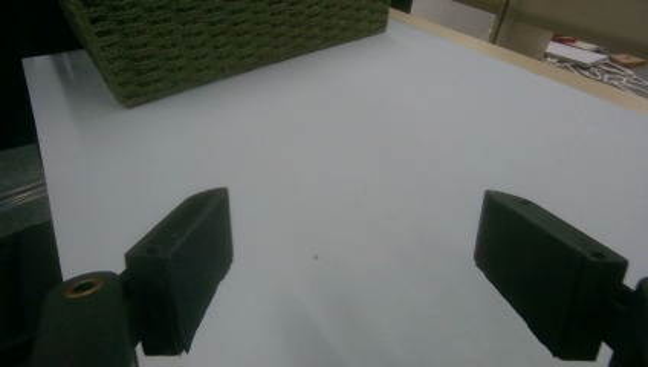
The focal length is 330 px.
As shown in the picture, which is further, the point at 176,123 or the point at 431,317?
the point at 176,123

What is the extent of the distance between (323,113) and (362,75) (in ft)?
0.308

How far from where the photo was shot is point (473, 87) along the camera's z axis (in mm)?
363

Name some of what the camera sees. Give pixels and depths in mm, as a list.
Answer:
- basket (230, 38): 354 mm

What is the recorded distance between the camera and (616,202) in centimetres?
23.8

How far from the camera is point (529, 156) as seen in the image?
0.907 feet

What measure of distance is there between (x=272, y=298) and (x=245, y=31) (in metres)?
0.294

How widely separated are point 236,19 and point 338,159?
200 mm

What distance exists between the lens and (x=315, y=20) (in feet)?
1.326

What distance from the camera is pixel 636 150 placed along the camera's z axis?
0.926 feet

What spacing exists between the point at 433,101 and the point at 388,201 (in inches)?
6.11

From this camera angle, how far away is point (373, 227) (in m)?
0.223

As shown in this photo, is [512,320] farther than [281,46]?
No

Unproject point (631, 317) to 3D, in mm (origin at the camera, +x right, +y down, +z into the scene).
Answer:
(59, 25, 63)

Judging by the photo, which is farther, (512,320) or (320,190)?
(320,190)

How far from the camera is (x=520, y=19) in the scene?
4.628ft

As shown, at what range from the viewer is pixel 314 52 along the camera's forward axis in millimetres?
428

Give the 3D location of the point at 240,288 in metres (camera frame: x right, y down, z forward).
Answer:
(-0.047, 0.060, 0.191)
